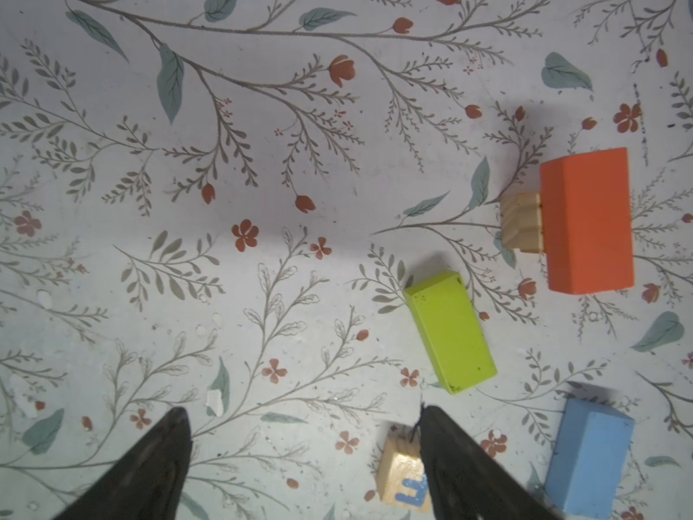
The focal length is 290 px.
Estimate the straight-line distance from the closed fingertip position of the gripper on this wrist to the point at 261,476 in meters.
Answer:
0.12

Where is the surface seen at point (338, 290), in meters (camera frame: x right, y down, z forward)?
(-0.007, 0.018, 0.179)

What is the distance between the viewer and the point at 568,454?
199mm

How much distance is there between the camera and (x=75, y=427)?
0.529ft

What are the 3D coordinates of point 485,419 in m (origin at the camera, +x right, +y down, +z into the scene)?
(0.086, 0.095, 0.200)

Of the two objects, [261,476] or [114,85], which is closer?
[114,85]

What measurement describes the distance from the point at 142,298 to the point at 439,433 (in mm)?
168

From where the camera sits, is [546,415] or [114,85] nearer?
[114,85]

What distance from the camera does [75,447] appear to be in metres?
0.16

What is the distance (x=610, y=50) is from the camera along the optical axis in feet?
0.63

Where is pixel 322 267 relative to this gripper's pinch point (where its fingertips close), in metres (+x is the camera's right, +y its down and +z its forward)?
(-0.003, -0.046, 0.083)

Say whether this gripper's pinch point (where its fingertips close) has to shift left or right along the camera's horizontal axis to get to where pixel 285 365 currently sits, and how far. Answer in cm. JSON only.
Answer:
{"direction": "left", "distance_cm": 2.6}

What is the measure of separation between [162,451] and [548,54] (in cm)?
25.6

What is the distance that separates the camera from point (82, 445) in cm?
16.3

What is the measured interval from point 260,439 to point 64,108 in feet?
0.71

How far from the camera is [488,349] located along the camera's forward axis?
0.644 feet

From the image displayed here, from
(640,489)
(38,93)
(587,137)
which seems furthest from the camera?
(640,489)

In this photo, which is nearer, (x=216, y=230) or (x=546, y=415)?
(x=216, y=230)

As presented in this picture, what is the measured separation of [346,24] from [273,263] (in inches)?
5.34

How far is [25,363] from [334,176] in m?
0.21

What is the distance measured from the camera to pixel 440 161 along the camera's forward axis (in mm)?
182

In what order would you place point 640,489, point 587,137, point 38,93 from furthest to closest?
point 640,489
point 587,137
point 38,93

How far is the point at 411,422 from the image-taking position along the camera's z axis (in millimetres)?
193

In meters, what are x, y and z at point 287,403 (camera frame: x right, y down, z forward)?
(-0.038, 0.083, 0.180)

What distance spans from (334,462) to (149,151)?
8.27 inches

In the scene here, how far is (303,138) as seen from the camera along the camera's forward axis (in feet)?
0.56

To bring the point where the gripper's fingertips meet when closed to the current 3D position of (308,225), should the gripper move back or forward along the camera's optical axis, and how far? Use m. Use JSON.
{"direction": "forward", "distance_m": 0.080}
